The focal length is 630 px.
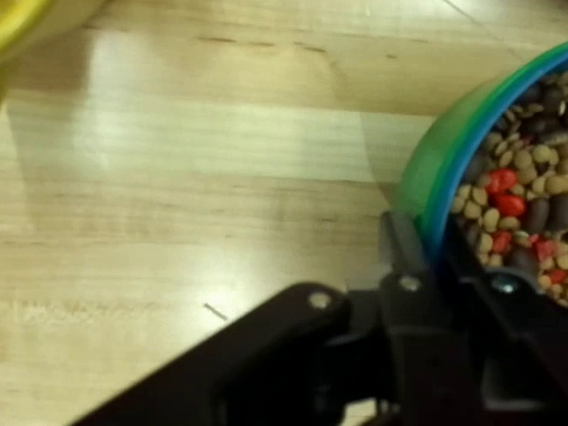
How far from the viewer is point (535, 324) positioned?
0.11 meters

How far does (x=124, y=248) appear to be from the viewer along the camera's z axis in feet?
0.78

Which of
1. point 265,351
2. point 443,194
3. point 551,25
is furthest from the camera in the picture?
point 551,25

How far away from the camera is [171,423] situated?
8.9 centimetres

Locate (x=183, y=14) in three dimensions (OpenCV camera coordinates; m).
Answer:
(-0.034, -0.068, 0.213)

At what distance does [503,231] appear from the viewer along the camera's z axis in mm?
202

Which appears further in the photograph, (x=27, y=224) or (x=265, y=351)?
(x=27, y=224)

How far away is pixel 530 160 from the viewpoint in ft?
0.65

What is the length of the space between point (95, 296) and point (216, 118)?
0.269 feet

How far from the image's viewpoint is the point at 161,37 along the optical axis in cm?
21.5

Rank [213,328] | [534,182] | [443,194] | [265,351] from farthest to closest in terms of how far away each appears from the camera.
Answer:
1. [213,328]
2. [534,182]
3. [443,194]
4. [265,351]

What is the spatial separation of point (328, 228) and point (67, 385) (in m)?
0.12

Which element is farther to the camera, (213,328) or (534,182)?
(213,328)

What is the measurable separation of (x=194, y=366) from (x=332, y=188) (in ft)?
0.48

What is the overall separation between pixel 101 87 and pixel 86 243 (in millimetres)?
58

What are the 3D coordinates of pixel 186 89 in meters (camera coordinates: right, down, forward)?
(-0.034, -0.044, 0.221)

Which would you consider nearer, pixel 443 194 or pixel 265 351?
pixel 265 351

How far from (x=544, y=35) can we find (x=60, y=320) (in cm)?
21.0

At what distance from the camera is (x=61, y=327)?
244 mm

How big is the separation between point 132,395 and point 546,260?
0.505 feet

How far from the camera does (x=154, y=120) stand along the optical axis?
0.22 metres

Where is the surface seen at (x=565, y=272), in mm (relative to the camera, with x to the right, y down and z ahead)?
(93, 20, 206)

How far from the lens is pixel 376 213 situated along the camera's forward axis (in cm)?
24.3
